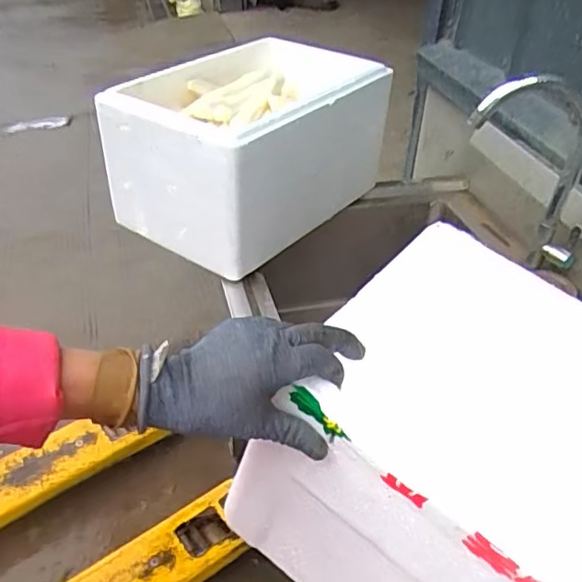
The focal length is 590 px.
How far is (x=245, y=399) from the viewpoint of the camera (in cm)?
37.8

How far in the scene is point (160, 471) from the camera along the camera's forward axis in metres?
1.419

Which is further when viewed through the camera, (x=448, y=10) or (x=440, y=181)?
(x=448, y=10)

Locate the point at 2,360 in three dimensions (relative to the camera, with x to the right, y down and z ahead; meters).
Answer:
(-0.173, 0.041, 0.344)

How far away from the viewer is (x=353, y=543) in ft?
1.463

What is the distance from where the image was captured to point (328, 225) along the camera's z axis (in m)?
1.079

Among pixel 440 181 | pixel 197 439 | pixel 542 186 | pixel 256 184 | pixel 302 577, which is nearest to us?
pixel 302 577

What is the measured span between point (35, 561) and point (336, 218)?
3.252 ft

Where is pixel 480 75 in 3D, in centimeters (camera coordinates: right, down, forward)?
(42.8, -48.9, 138.1)

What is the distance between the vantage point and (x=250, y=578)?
125.9 centimetres

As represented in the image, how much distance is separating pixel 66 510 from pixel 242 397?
3.885ft

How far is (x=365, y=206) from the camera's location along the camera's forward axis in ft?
3.740

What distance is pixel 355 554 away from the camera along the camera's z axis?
17.79 inches

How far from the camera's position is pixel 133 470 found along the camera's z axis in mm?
1442

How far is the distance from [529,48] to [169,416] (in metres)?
1.159

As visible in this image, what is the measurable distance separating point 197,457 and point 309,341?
112.7 cm

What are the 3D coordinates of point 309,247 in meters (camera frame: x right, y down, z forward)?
(0.032, -0.075, 1.024)

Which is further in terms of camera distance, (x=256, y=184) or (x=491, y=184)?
(x=491, y=184)

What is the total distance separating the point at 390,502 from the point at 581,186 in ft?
2.498

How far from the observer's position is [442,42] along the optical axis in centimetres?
153.4

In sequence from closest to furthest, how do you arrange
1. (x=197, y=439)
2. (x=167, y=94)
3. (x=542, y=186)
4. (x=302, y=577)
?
(x=302, y=577) < (x=167, y=94) < (x=542, y=186) < (x=197, y=439)

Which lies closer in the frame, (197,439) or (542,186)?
(542,186)

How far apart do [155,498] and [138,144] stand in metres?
0.886
